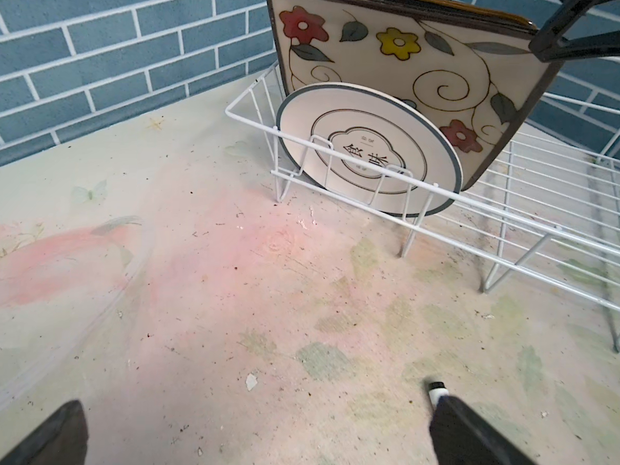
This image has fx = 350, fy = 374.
Question: which way in the cam pic up or down so the jaws face the floral rounded-square plate at pixel (411,66)
Use a full sentence.
Answer: Per the wrist feed, pointing the jaws at the floral rounded-square plate at pixel (411,66) needs a move up.

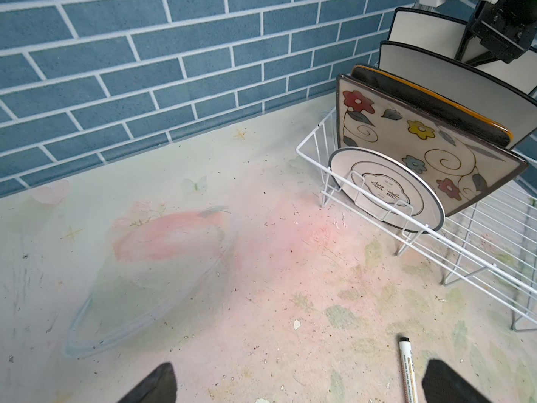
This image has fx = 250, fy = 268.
Question: which way in the cam pic up or down so the jaws face the rearmost white plate at pixel (429,28)
Use a full sentence.
Answer: Per the wrist feed, pointing the jaws at the rearmost white plate at pixel (429,28) needs a move up.

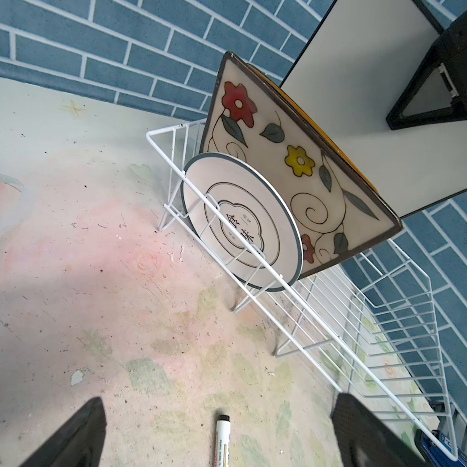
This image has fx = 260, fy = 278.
Question: which way in the cam pic up or down so the jaws face the floral plate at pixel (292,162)
Use a full sentence.
Answer: Per the wrist feed, pointing the jaws at the floral plate needs a move up.

